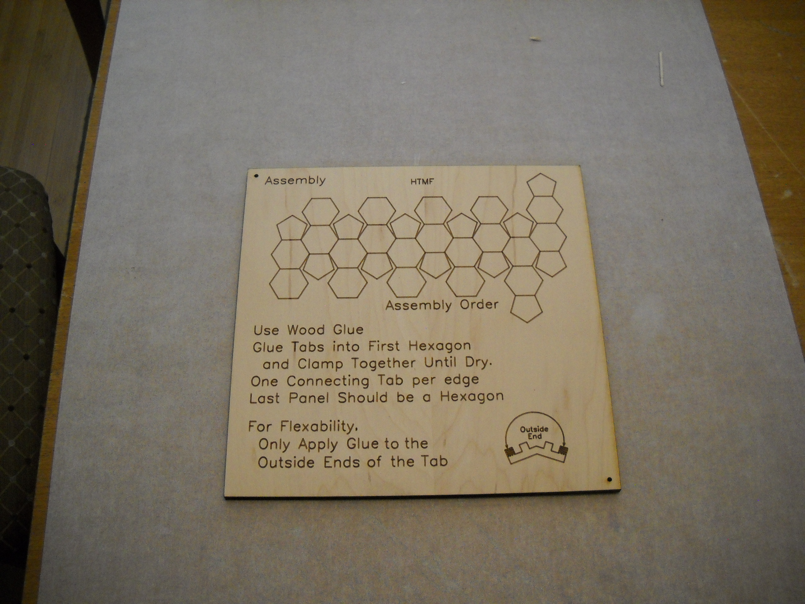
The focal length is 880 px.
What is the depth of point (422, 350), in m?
0.54
